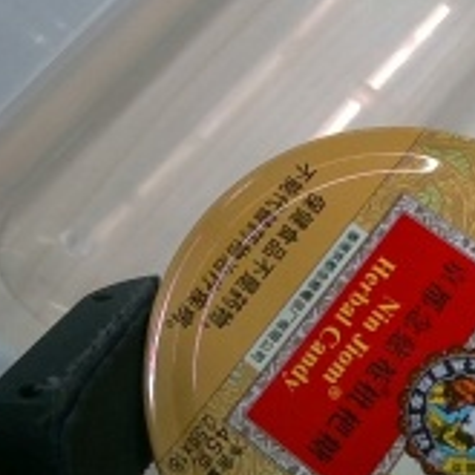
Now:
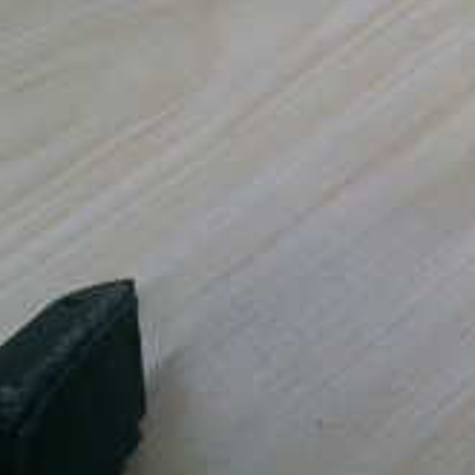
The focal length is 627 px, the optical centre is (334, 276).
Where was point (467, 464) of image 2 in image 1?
out of view
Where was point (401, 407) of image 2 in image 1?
out of view
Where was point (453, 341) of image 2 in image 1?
out of view
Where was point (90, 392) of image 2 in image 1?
on the gripper
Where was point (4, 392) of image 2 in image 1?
on the gripper
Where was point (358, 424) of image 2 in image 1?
out of view
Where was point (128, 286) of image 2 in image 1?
on the gripper
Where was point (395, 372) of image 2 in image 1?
out of view
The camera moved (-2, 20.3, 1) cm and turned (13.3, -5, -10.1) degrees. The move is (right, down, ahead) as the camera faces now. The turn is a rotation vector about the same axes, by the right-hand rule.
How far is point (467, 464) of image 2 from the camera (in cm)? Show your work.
Same point in image 1: out of view, so can't triangulate
Depth ≈ 10.0 cm
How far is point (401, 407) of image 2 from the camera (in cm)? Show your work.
Same point in image 1: out of view, so can't triangulate
Depth ≈ 10.4 cm
